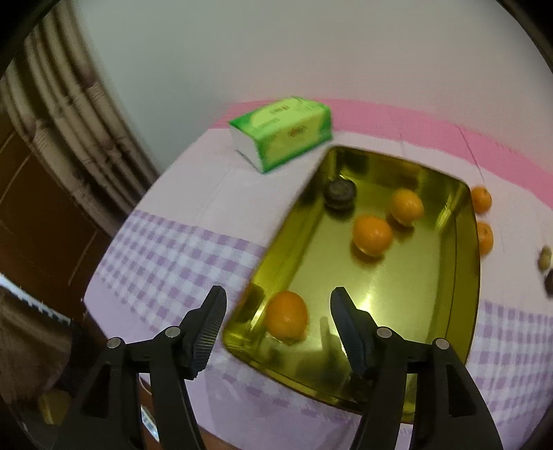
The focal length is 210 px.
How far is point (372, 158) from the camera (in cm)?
21.4
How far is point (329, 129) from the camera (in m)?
0.30
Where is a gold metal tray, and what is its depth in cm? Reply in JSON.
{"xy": [421, 291], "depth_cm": 16.1}
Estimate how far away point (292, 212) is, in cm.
18.7
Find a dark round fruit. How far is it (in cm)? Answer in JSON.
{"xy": [340, 192], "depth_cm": 21.7}
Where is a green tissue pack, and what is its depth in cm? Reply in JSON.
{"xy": [271, 135], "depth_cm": 25.4}
